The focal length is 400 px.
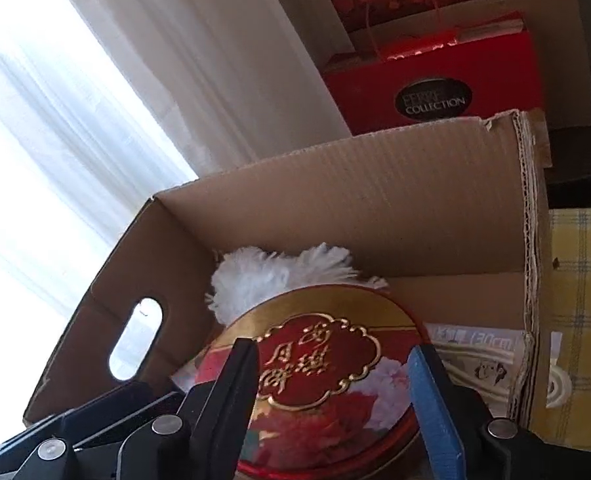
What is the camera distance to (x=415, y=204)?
260mm

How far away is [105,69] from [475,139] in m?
0.315

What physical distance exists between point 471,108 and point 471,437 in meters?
0.550

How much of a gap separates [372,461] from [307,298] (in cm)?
9.1

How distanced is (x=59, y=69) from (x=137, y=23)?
0.304 feet

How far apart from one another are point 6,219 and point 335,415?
0.367m

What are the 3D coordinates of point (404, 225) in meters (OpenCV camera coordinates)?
(0.078, -0.010, 0.282)

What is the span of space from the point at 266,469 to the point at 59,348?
24.5 cm

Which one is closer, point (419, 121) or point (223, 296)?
point (223, 296)

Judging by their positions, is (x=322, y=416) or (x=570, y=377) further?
(x=570, y=377)

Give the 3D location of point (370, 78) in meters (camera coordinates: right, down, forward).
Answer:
(0.106, -0.236, 0.548)

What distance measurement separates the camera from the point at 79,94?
32.1 centimetres

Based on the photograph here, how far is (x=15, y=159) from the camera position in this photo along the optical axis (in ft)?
1.041

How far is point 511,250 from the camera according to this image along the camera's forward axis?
9.99 inches

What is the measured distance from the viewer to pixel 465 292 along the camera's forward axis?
0.285 metres

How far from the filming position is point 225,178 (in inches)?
12.64

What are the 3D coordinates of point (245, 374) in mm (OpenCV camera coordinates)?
(-13, 35, 101)

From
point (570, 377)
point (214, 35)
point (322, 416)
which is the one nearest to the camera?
point (322, 416)

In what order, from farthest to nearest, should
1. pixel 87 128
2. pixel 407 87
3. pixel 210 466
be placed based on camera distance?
pixel 407 87, pixel 87 128, pixel 210 466

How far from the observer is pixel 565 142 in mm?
554

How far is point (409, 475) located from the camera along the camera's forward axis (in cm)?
14.5

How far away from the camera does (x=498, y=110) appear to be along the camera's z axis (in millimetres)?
504

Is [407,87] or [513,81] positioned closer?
[513,81]
